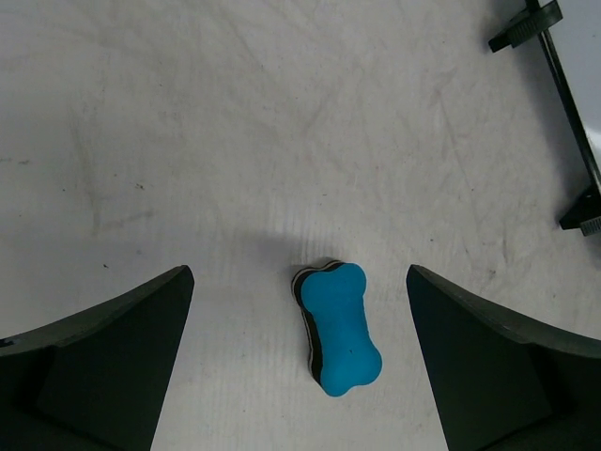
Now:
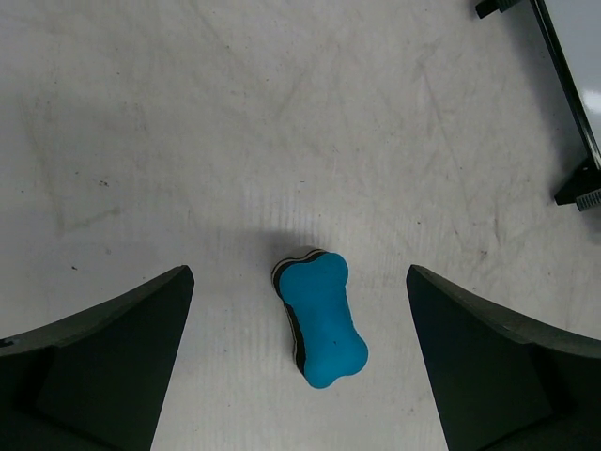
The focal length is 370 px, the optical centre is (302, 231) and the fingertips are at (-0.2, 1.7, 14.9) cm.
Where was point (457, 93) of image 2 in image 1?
[470, 119]
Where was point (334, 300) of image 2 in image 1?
[351, 309]
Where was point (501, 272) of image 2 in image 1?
[509, 292]
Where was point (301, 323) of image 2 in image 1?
[320, 330]
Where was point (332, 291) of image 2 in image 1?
[351, 301]
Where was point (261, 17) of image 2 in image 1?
[293, 40]
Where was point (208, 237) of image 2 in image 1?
[234, 243]
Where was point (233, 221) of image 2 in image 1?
[258, 229]
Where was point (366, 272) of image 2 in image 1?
[381, 285]
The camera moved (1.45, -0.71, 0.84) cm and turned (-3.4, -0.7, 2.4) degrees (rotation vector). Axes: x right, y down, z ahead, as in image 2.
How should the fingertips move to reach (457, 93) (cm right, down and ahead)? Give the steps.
Match in image 1: (470, 119)
Lens distortion: small
Corrected for the turn = (470, 119) rotated by (3.4, 0.7, -2.4) degrees = (474, 87)
Disparity in x = 474 − 457 = 17 px
Pixels from centre = 474 − 302 = 172 px
Depth = (focal length × move right − pixels from centre × move ahead) ÷ disparity = (370 × 1.45 − 172 × 0.84) ÷ 17 = (536.5 − 144.48) ÷ 17 = 392.02 ÷ 17 = 23.1 cm
Right of the camera = (x − centre x) × depth ÷ focal length = (457 − 302) × 23.1 ÷ 370 = 9.7 cm
Down from the camera = (y − centre y) × depth ÷ focal length = (93 − 231) × 23.1 ÷ 370 = -8.6 cm
Offset = (right, down, depth) − fingertips = (9.7, -8.6, 23.1) − (-0.2, 1.7, 14.9) = (9.9, -10.3, 8.2) cm
Would closing now pinch that exact spot? no
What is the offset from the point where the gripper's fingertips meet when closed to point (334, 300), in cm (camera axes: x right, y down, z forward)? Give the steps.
Match in image 1: (351, 309)
Lens distortion: small
Corrected for the turn = (351, 309) rotated by (3.4, 0.7, -2.4) degrees = (358, 284)
Disparity in x = 358 − 334 = 24 px
Pixels from centre = 358 − 302 = 56 px
Depth = (focal length × move right − pixels from centre × move ahead) ÷ disparity = (370 × 1.45 − 56 × 0.84) ÷ 24 = (536.5 − 47.04) ÷ 24 = 489.46 ÷ 24 = 20.4 cm
Right of the camera = (x − centre x) × depth ÷ focal length = (334 − 302) × 20.4 ÷ 370 = 1.8 cm
Down from the camera = (y − centre y) × depth ÷ focal length = (300 − 231) × 20.4 ÷ 370 = 3.8 cm
Offset = (right, down, depth) − fingertips = (1.8, 3.8, 20.4) − (-0.2, 1.7, 14.9) = (2.0, 2.1, 5.5) cm
Would closing now pinch that exact spot? no
